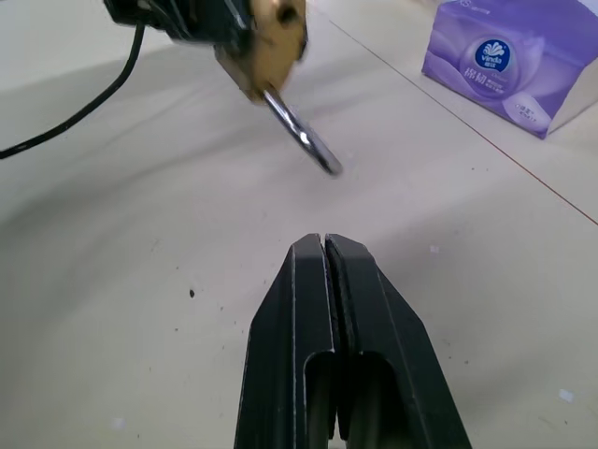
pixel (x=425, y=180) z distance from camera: 0.245m
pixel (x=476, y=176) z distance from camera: 0.244m
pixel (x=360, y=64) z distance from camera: 0.332m
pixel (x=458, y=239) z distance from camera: 0.213m
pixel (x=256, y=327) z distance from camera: 0.066m
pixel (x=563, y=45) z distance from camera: 0.229m
